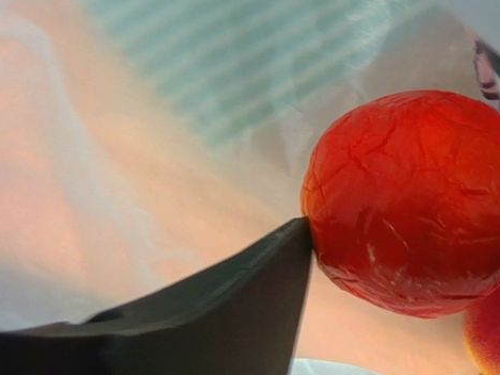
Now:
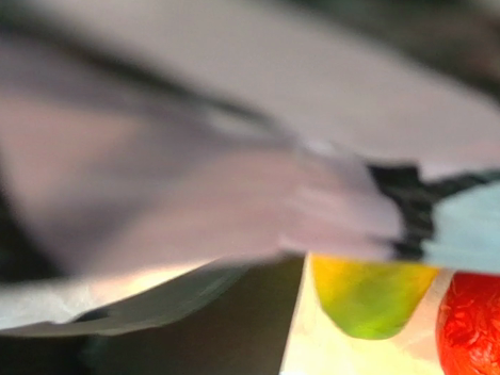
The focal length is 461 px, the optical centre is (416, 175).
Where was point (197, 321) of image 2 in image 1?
on the gripper
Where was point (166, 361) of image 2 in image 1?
on the gripper
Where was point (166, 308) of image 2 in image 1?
on the gripper
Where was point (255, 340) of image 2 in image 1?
on the gripper
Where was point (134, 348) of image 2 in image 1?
on the gripper
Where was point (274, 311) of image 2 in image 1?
on the gripper
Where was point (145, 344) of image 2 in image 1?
on the gripper
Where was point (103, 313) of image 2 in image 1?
on the gripper
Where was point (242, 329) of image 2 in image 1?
on the gripper
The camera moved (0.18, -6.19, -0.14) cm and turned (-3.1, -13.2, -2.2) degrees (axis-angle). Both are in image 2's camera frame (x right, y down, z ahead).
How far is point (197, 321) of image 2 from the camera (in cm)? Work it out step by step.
Match in image 1: it moves with the camera, so can't triangulate
Estimated depth ≈ 7.9 cm
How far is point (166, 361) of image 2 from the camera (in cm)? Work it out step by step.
Match in image 1: it moves with the camera, so can't triangulate
Estimated depth ≈ 7.0 cm
